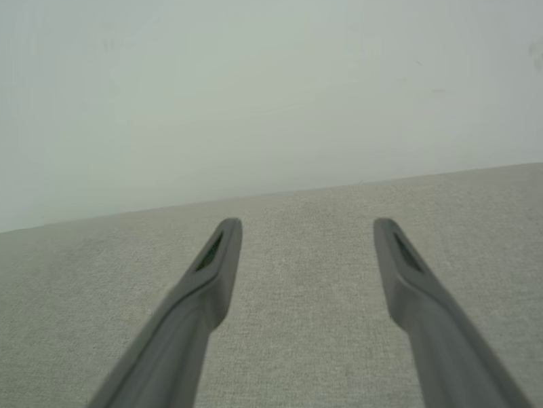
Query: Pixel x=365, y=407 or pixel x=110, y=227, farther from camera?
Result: pixel x=110, y=227
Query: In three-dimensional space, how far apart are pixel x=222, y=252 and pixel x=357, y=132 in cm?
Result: 55.7 cm
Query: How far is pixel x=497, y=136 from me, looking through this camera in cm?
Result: 55.9 cm
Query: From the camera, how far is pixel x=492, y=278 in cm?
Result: 25.7 cm
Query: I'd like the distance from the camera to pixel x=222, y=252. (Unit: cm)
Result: 9.2 cm
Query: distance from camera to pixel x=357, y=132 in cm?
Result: 60.1 cm
